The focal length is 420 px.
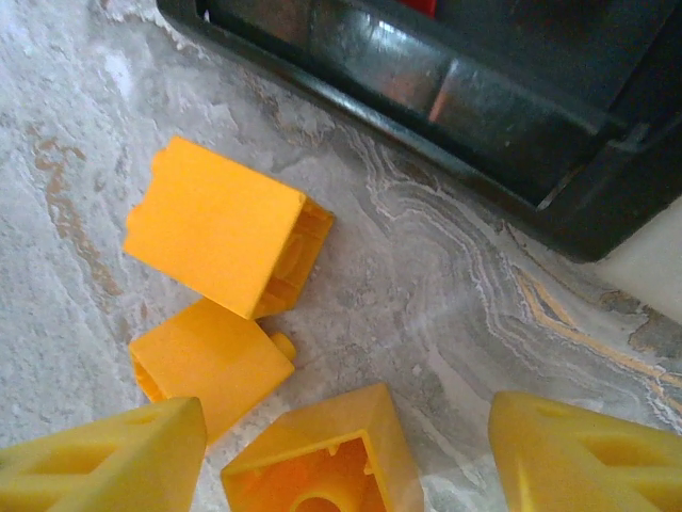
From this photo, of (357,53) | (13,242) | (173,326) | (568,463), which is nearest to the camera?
(568,463)

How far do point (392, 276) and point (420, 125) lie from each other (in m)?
0.047

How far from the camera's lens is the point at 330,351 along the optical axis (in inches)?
4.83

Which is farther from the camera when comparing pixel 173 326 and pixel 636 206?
pixel 173 326

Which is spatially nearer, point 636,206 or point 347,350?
point 636,206

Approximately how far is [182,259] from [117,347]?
60 millimetres

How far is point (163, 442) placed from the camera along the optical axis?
0.246 feet

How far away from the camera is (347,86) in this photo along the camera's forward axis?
0.092m

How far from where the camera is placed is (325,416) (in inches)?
3.96

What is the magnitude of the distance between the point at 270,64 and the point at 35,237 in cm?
11.0

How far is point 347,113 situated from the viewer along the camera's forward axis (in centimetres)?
9.4

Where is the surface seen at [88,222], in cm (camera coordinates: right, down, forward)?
(-8.7, -1.2, 14.1)

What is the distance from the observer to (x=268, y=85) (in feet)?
0.431

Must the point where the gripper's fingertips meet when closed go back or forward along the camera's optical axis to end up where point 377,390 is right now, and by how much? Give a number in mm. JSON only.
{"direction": "forward", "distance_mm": 18}

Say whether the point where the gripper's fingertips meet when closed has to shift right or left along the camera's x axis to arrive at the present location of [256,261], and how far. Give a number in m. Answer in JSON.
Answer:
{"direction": "left", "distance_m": 0.021}

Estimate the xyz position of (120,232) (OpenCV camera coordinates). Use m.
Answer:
(-0.074, -0.008, 0.139)

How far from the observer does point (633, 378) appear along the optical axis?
0.107 metres

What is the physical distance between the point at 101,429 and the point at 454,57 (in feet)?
0.307

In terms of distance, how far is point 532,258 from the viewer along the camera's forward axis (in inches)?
4.46

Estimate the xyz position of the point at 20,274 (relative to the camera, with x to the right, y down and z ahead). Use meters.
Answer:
(-0.114, 0.006, 0.145)

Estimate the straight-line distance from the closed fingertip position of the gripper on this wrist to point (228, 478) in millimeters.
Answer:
28

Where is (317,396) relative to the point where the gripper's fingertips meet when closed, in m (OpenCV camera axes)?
(-0.009, 0.006, 0.029)

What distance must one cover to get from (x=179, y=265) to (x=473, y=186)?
70mm

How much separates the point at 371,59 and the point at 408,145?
19 mm

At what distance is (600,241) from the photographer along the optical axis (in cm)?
7.8

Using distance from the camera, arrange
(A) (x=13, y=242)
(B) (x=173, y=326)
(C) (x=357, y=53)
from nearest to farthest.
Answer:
(C) (x=357, y=53) → (B) (x=173, y=326) → (A) (x=13, y=242)

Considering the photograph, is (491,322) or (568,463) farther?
(491,322)
